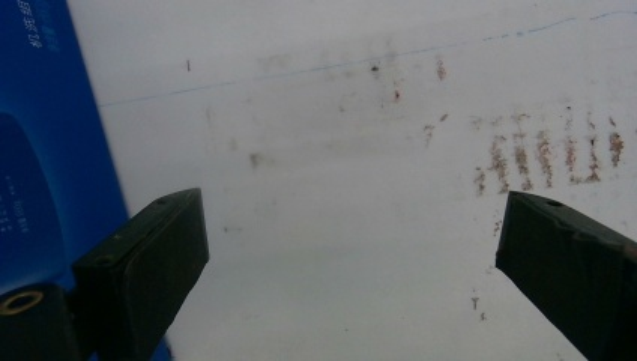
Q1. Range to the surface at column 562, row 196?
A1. 167 mm from the camera.

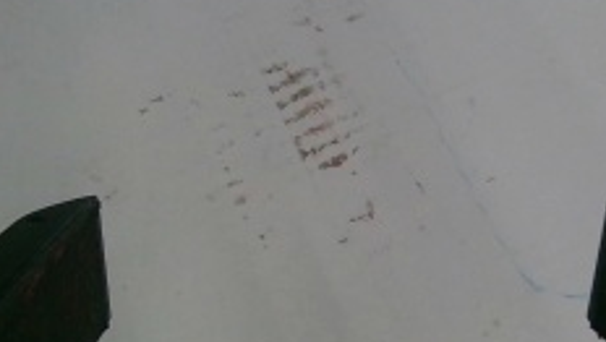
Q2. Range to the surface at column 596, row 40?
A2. 349 mm from the camera.

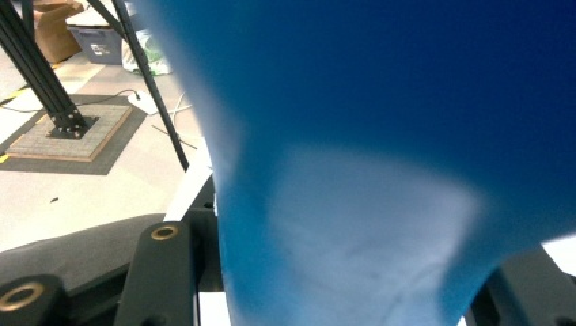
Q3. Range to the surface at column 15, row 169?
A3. 1320 mm from the camera.

